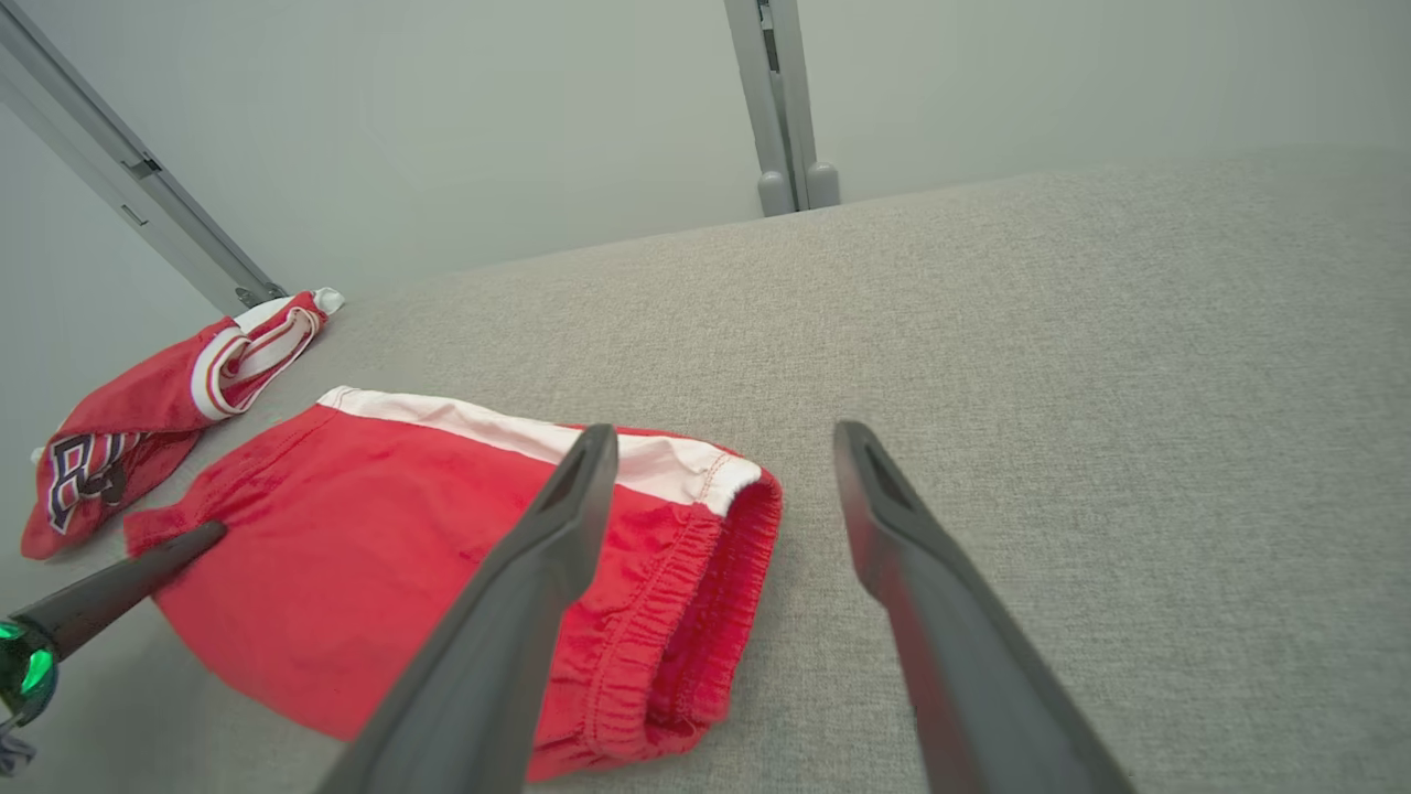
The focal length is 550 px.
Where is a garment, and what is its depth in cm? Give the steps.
Pixel: (129, 431)
Edges: (137, 366), (195, 441)
Size in the image = √((195 - 137)² + (441 - 366)²) = 95 px
True size ≈ 6.6 cm
Distance from the camera = focal length × true size / size in the image = 550 × 6.6 / 95 = 38.2 cm
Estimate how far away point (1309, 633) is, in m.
0.157
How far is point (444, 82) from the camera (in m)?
0.713
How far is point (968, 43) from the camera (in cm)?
59.1
